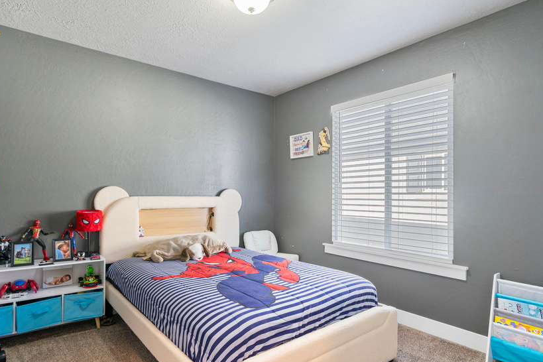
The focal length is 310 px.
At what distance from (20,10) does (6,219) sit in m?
1.64

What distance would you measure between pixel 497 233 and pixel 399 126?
1.20 meters

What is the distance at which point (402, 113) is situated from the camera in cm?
303

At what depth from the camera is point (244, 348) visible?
4.81 ft

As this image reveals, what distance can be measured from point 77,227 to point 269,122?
269cm

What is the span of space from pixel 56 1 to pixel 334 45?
2231 millimetres

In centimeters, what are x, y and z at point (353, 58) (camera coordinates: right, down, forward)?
(82, -123, 324)

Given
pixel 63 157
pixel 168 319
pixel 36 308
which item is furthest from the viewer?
pixel 63 157

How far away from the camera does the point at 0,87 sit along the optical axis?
2538mm

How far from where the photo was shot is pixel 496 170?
2445 mm

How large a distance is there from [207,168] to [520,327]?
313cm

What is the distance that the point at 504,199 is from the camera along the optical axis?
2.40 metres

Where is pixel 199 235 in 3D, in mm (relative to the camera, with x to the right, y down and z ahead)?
(-747, 570, 3225)

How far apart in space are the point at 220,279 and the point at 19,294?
1.59m

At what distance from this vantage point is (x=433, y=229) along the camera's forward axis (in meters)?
2.80

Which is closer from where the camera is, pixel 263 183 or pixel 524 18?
pixel 524 18

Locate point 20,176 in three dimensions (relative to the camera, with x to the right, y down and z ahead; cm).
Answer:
(-214, -4, 260)

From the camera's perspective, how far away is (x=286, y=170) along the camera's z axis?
13.9 ft

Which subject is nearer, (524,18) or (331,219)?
(524,18)

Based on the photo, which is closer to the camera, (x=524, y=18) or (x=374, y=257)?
(x=524, y=18)

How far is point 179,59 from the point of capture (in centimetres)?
322

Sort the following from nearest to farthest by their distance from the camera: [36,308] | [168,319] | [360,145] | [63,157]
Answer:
[168,319]
[36,308]
[63,157]
[360,145]

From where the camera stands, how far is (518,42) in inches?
93.8
